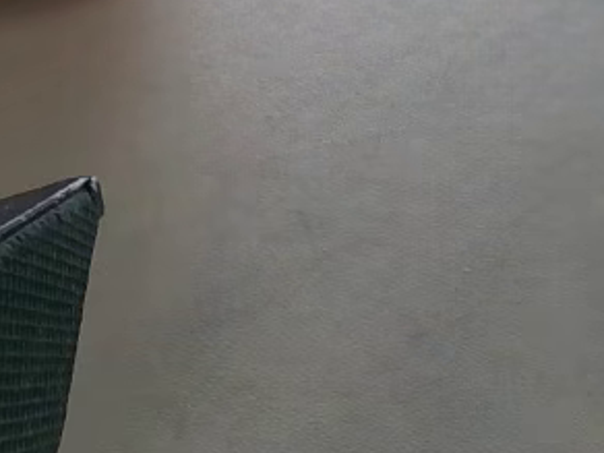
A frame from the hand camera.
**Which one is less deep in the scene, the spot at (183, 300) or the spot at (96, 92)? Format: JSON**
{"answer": "spot at (183, 300)"}

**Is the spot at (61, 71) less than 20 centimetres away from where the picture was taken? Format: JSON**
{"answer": true}

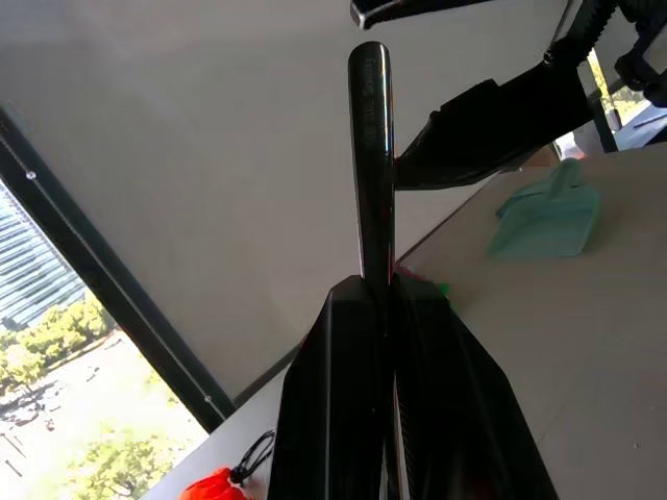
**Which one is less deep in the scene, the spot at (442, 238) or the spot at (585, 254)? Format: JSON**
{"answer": "spot at (585, 254)"}

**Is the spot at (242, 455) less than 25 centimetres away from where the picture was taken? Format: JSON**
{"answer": false}

